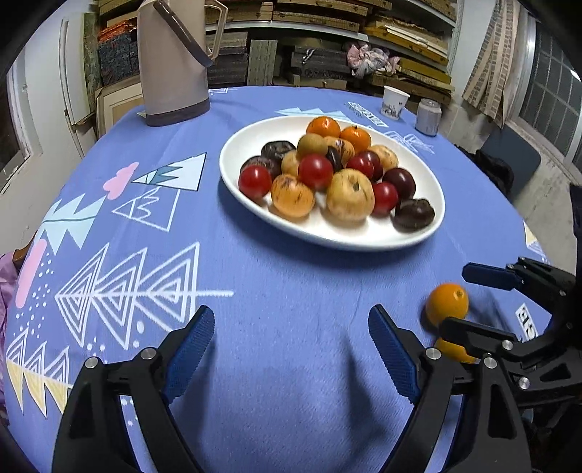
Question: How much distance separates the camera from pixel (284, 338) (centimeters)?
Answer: 14 centimeters

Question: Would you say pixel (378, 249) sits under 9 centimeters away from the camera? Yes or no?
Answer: No

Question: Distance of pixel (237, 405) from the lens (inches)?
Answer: 4 inches

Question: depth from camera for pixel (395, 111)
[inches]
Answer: 18 inches

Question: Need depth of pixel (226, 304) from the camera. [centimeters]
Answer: 15 centimeters

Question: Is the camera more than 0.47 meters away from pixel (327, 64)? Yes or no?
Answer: Yes

